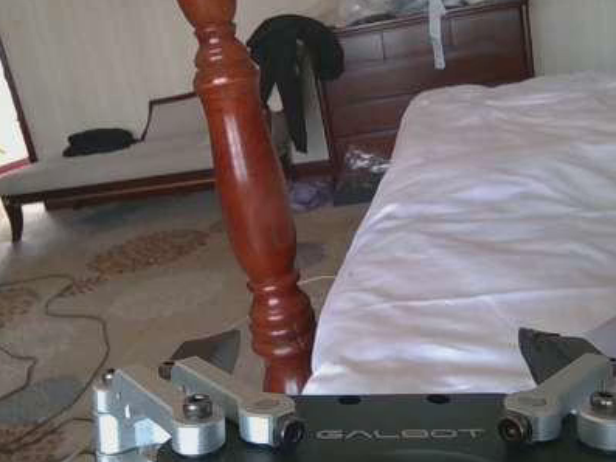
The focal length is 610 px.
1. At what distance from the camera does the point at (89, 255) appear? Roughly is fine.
10 feet.
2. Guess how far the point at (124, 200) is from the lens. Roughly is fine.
13 feet.
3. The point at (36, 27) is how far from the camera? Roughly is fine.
13 feet.
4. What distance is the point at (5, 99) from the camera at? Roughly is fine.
18 feet.
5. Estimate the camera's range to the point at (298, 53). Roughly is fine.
10 feet.
